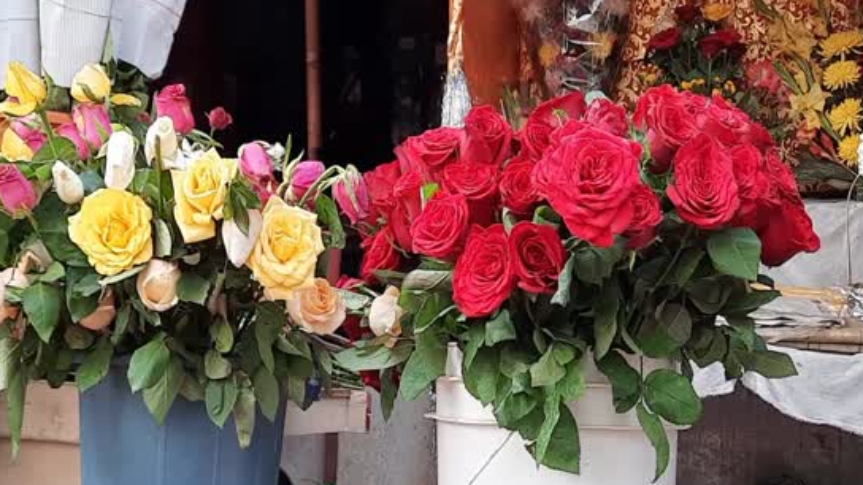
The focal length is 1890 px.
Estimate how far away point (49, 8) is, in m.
2.651
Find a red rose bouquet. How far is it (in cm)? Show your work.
Pixel: (581, 257)
Endpoints: (352, 305), (805, 214)
Size in the image = sqrt((805 - 352)**2 + (305 - 214)**2) = 462 px
True size ~ 47.2 cm
Distance from the camera = focal length * true size / size in the image = 1890 * 47.2 / 462 = 193.1 cm
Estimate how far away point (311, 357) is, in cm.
213.4
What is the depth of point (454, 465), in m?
2.021
